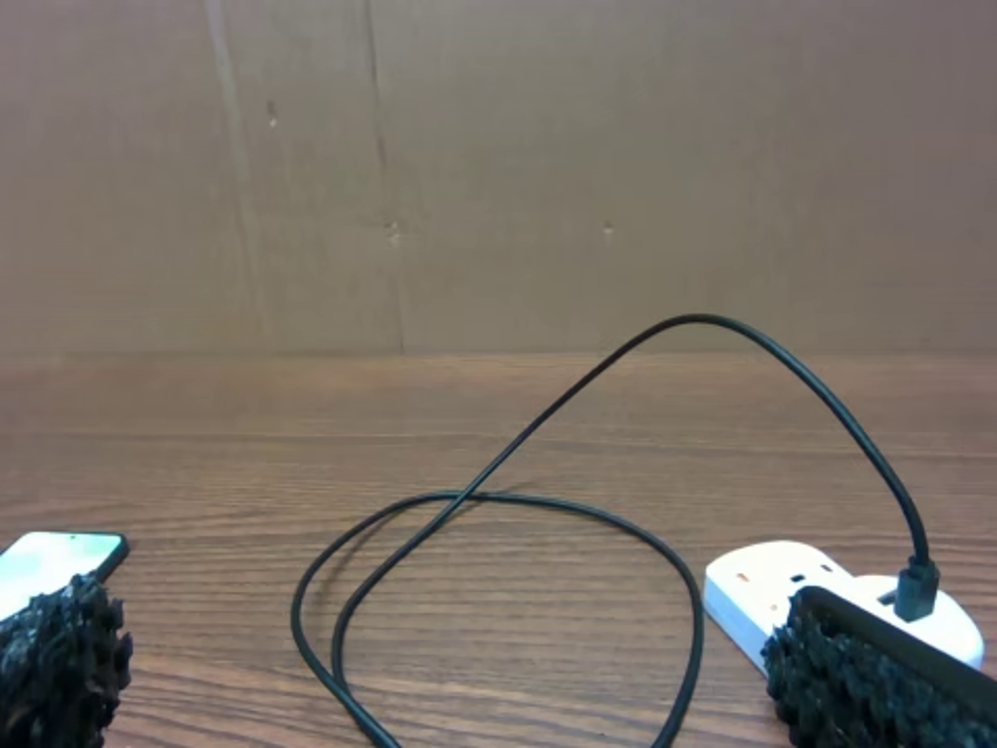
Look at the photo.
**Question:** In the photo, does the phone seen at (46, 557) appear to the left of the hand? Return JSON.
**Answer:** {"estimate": true}

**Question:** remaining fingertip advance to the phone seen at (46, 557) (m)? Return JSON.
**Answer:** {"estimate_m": 0.245}

